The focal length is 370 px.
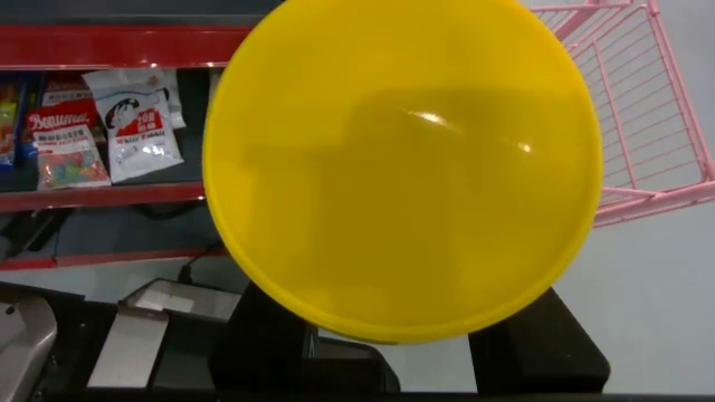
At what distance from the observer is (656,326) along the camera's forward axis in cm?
130.6

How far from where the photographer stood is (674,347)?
1.301 meters

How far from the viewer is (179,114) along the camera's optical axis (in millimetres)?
740

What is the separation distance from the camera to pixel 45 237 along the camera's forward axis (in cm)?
104.3

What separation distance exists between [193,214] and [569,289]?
1.300 meters

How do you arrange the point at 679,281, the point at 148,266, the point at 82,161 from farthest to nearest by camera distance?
the point at 679,281 > the point at 148,266 > the point at 82,161

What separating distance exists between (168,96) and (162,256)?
0.571 metres

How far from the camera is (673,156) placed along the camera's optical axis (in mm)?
1504

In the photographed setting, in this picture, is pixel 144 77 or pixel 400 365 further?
pixel 400 365

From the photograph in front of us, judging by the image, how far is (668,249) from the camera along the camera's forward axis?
53.56 inches

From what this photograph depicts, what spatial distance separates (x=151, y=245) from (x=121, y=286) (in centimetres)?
16.5

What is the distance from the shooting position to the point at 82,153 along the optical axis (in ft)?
2.290

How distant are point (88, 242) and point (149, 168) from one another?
562 mm

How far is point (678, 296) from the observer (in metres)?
1.333

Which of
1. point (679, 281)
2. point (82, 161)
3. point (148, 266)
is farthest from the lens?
point (679, 281)

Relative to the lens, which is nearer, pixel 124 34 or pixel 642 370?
pixel 124 34

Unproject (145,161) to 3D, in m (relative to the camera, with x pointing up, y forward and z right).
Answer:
(0.082, 0.715, -0.417)

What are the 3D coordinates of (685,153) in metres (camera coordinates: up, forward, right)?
(0.209, 1.527, 1.384)

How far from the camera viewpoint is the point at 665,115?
1.533 metres

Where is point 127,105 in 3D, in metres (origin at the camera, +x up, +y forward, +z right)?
(0.192, 0.711, -0.451)

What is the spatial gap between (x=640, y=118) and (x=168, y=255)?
1.865 m

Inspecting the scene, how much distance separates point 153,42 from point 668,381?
1.776m

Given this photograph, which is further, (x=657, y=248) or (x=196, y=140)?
(x=657, y=248)
